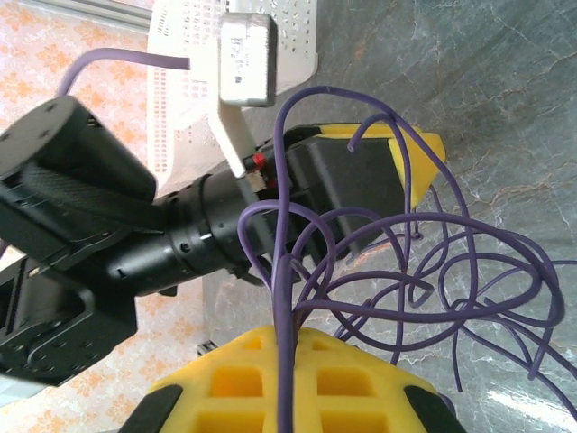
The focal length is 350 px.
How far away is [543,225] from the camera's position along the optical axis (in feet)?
0.581

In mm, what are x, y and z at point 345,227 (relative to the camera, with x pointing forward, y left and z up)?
(167, -25, -7)

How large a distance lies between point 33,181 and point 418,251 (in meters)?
0.224

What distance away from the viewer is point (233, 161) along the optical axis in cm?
16.9

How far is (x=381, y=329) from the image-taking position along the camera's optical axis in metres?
0.278

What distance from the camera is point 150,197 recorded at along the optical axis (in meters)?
0.185

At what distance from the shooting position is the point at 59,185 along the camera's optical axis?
147mm

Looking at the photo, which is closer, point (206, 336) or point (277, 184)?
point (277, 184)

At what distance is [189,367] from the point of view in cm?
7.1

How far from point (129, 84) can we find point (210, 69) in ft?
2.334

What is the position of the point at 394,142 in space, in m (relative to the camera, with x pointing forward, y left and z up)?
(0.163, -0.047, 0.033)

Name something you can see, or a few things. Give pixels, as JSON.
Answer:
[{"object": "cables", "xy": [433, 271]}]

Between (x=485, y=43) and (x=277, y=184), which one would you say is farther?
(x=485, y=43)

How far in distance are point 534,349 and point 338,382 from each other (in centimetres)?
16.2

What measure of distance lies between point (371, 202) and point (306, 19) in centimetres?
25.6

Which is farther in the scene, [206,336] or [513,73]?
[206,336]

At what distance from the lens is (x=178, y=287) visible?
0.774 meters

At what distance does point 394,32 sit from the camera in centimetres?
26.7
